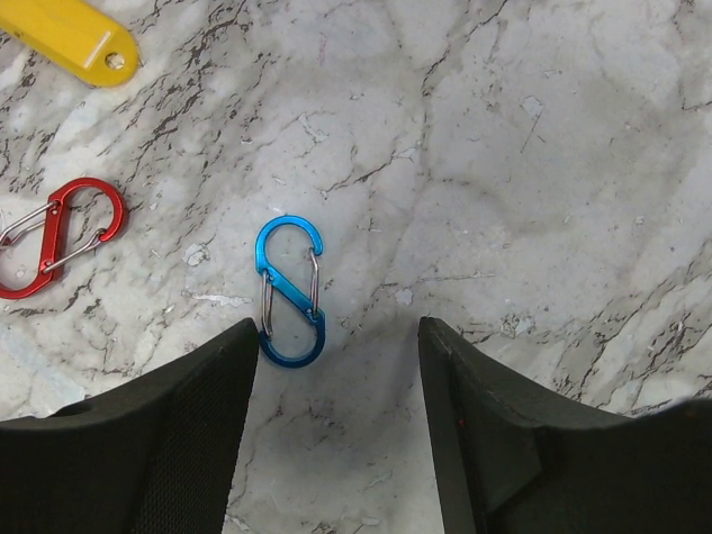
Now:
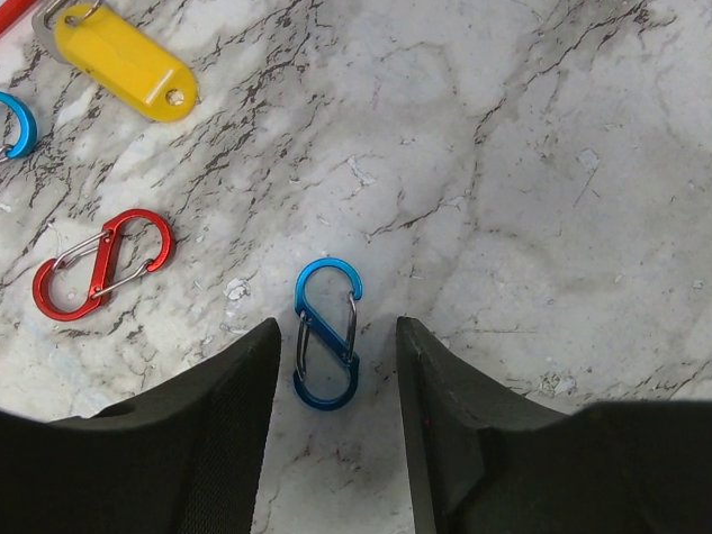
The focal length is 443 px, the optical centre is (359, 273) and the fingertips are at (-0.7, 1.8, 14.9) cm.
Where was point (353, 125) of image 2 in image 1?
[302, 82]
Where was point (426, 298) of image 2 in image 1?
[386, 250]
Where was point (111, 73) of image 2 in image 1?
[44, 37]
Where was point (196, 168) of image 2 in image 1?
[143, 133]
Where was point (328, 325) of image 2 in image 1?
[291, 283]
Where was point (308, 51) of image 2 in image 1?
[251, 9]
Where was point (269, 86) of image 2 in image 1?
[213, 46]
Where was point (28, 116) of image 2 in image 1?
out of view
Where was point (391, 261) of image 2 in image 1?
[349, 216]
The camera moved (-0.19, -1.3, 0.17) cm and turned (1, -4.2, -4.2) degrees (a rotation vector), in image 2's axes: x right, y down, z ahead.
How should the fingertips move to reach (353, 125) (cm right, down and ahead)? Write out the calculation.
In image 1: (302, 82)
Lens distortion: small
Corrected for the turn = (302, 82) rotated by (-1, 4.2, 4.2) degrees = (349, 90)
Shift in y = 90 − 125 = -35 px
Pixels from centre = 90 − 273 = -183 px
Depth = (focal length × move down − pixels from centre × move ahead) ÷ shift = (443 × (-1.3) − (-183) × 0.17) ÷ (-35) = (-575.9 − (-31.11)) ÷ (-35) = -544.79 ÷ (-35) = 15.6 cm
Right of the camera = (x − centre x) × depth ÷ focal length = (353 − 359) × 15.6 ÷ 443 = -0.2 cm
Down from the camera = (y − centre y) × depth ÷ focal length = (125 − 273) × 15.6 ÷ 443 = -5.2 cm
Offset = (right, down, depth) − fingertips = (-0.2, -5.2, 15.6) − (-0.7, 1.8, 14.9) = (0.5, -7.0, 0.7) cm
Would the fingertips close on that exact spot? no
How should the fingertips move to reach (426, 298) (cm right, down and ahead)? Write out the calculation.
In image 1: (386, 250)
Lens distortion: small
Corrected for the turn = (386, 250) rotated by (-1, 4.2, 4.2) degrees = (420, 261)
Shift in y = 261 − 298 = -37 px
Pixels from centre = 261 − 273 = -12 px
Depth = (focal length × move down − pixels from centre × move ahead) ÷ shift = (443 × (-1.3) − (-12) × 0.17) ÷ (-37) = (-575.9 − (-2.04)) ÷ (-37) = -573.86 ÷ (-37) = 15.5 cm
Right of the camera = (x − centre x) × depth ÷ focal length = (426 − 359) × 15.5 ÷ 443 = 2.3 cm
Down from the camera = (y − centre y) × depth ÷ focal length = (298 − 273) × 15.5 ÷ 443 = 0.9 cm
Offset = (right, down, depth) − fingertips = (2.3, 0.9, 15.5) − (-0.7, 1.8, 14.9) = (3.0, -0.9, 0.6) cm
Would the fingertips close on that exact spot? maybe
